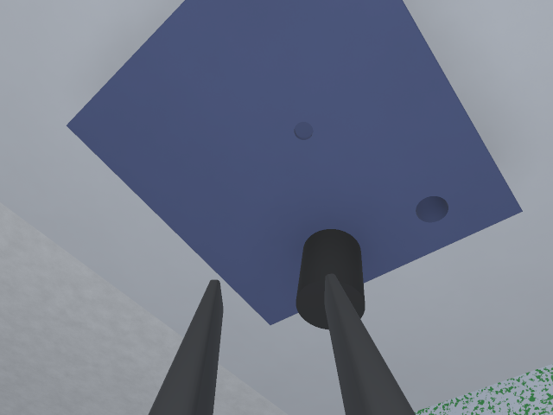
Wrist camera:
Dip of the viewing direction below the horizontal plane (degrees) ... 58
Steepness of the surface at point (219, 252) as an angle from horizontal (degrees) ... 0
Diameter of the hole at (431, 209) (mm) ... 18
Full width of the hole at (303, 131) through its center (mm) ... 10
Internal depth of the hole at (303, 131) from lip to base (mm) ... 3
